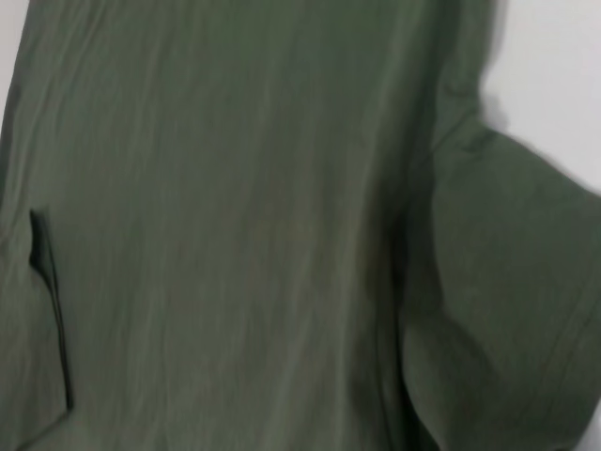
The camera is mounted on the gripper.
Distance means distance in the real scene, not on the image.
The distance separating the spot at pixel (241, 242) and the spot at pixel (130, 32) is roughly 23.0 cm.
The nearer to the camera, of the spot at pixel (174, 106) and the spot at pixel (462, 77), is the spot at pixel (462, 77).
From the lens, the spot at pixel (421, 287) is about 23.0 cm away.
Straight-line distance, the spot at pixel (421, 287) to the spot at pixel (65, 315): 29.1 cm.
